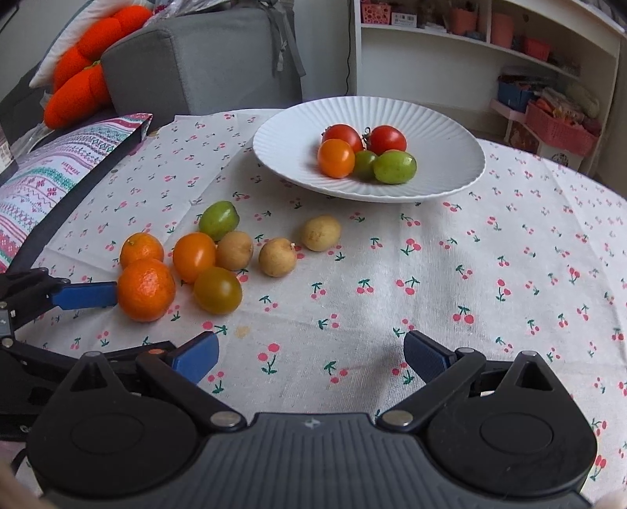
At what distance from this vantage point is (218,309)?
0.552 ft

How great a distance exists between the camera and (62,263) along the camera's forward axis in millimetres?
226

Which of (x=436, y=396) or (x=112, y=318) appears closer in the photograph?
(x=436, y=396)

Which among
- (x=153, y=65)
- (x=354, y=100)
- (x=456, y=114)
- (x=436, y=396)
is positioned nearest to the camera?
(x=436, y=396)

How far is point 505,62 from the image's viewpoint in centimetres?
81.4

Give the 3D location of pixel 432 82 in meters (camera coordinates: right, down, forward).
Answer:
(0.528, -0.803, 1.006)

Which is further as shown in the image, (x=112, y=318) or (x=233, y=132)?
(x=233, y=132)

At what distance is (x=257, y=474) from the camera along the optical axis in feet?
0.126

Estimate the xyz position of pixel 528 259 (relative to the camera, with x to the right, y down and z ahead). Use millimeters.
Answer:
(175, -6, 187)

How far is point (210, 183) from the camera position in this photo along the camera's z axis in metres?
0.283

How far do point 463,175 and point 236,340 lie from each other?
205mm

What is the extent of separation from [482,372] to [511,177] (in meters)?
0.284

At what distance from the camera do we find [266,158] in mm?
217

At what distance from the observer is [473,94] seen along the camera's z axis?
3.248 ft

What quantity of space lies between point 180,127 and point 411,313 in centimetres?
42.2

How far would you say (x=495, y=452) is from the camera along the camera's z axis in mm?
38

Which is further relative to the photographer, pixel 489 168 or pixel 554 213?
pixel 489 168

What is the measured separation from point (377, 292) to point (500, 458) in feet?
0.479

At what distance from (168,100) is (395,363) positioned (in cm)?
50.7

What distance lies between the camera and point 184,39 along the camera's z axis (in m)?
0.329

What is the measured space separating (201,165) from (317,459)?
334 millimetres

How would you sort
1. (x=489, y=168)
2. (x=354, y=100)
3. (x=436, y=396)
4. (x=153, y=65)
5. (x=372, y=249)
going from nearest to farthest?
(x=436, y=396), (x=372, y=249), (x=489, y=168), (x=354, y=100), (x=153, y=65)

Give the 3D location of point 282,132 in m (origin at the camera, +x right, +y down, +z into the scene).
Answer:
(-0.029, -0.132, 0.266)
